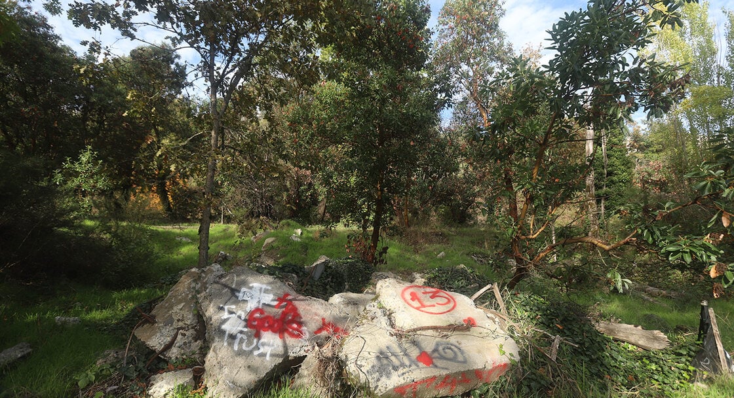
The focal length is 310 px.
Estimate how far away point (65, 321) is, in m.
4.516
